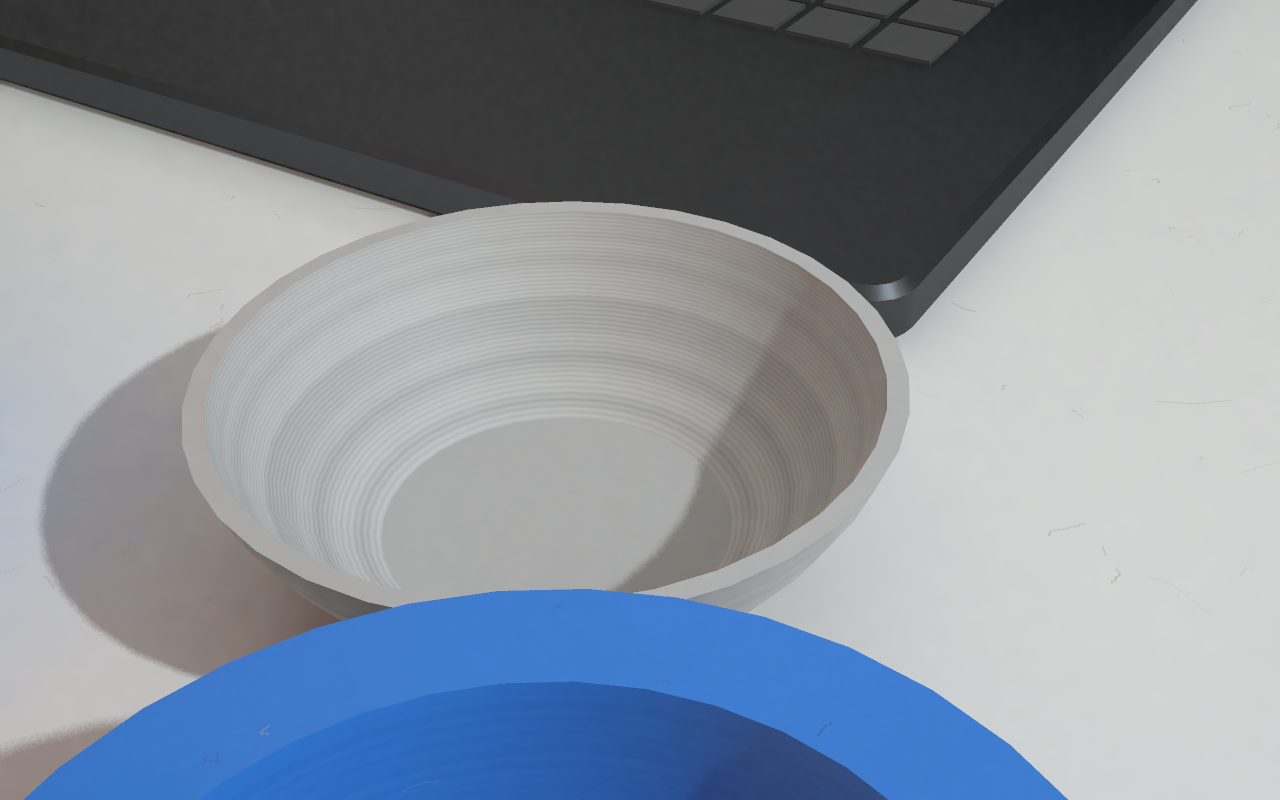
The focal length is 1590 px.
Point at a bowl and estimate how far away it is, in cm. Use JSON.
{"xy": [546, 410], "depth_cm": 25.4}
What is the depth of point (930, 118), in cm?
32.2
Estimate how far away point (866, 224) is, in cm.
28.7
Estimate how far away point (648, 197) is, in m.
0.296
